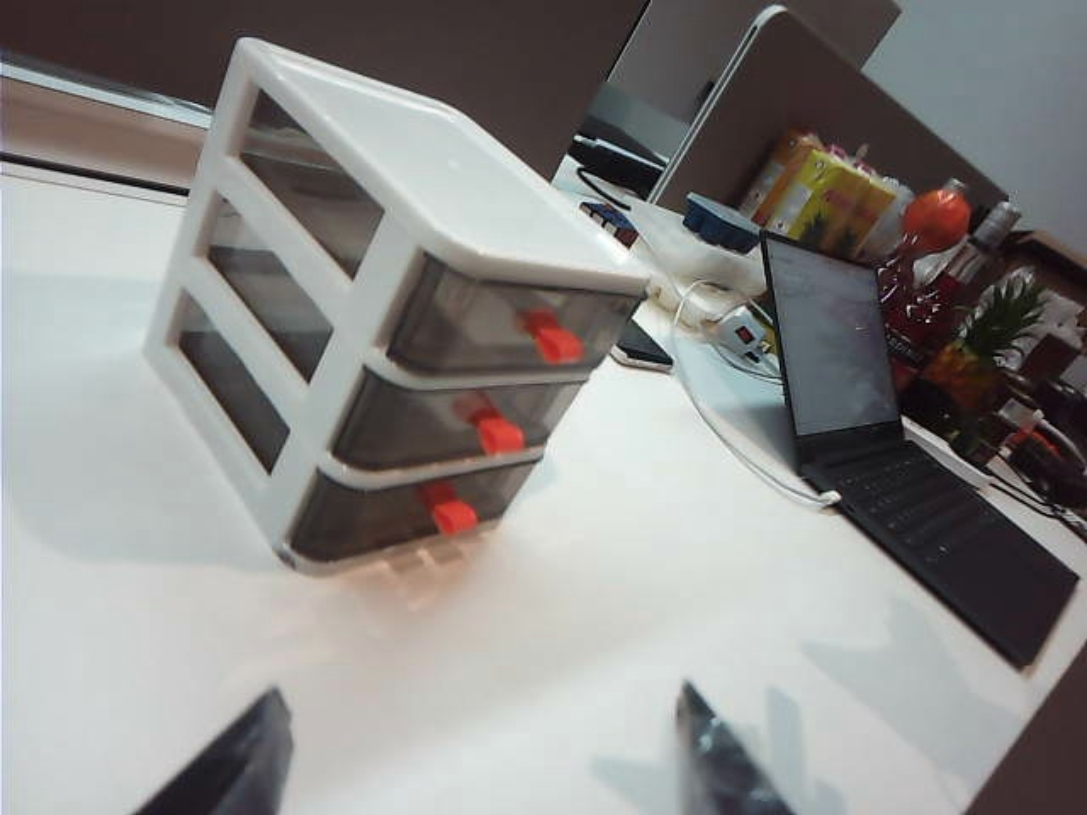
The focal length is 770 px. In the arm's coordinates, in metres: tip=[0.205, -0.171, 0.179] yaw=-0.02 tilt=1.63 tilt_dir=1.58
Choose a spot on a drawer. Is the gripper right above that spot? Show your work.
Drawer: pixel (398, 425)
Where the gripper would land: below the picture
Gap right in the picture ≈ -0.024 m
Gap up in the picture ≈ 0.194 m
Picture right, in the arm's axes = (cos(yaw), sin(yaw)) = (cos(-0.02), sin(-0.02)) = (1.000, -0.020)
Picture up, in the arm's axes = (-sin(yaw), cos(yaw)) = (0.020, 1.000)
Move = gap right × picture right + gap up × picture up = -0.024 × (1.000, -0.020) + 0.194 × (0.020, 1.000) = (-0.020, 0.194) m
New position = tip + move = (0.205, -0.171) + (-0.020, 0.194) = (0.185, 0.023) m
Distance to move = √((-0.020)² + 0.194²) = 0.195 m
Lined up (within 0.02 m)? 0.195 ≥ 0.02, so no
